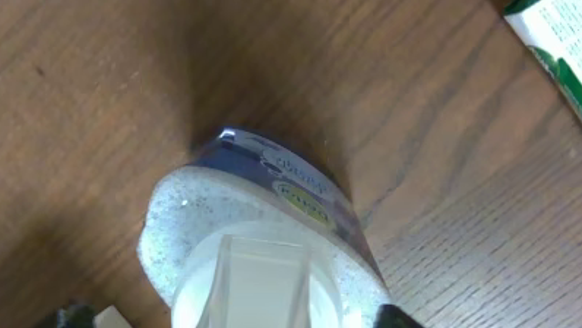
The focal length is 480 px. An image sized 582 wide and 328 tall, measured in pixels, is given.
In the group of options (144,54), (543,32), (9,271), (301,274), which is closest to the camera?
(301,274)

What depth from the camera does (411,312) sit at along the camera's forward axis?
0.247 meters

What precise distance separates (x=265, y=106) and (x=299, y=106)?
1.6 centimetres

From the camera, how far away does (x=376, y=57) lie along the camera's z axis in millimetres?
219

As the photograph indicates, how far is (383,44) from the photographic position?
21.8cm

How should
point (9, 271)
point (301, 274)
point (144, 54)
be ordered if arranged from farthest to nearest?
1. point (9, 271)
2. point (144, 54)
3. point (301, 274)

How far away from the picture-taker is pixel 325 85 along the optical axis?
0.222m

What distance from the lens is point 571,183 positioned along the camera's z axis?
23.3 cm

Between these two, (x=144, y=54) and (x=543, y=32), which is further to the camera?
(x=144, y=54)

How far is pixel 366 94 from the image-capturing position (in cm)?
22.3

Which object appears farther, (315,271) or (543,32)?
(543,32)

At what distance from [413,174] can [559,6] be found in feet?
0.285

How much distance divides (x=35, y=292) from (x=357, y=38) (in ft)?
0.696

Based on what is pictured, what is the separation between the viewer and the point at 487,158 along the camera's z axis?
0.754 feet

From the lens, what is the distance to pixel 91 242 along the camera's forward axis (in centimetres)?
23.7

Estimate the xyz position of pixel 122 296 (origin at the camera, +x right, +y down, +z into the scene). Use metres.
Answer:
(-0.090, 0.071, 0.244)

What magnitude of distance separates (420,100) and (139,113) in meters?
0.131

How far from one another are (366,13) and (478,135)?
0.246 feet

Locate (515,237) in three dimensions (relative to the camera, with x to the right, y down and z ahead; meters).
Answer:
(0.105, 0.035, 0.238)

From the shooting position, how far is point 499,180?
23.2 cm

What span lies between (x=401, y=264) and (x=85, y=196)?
162mm

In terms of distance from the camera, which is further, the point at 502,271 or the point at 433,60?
the point at 502,271

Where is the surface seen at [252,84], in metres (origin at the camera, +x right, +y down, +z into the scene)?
(-0.019, -0.037, 0.221)
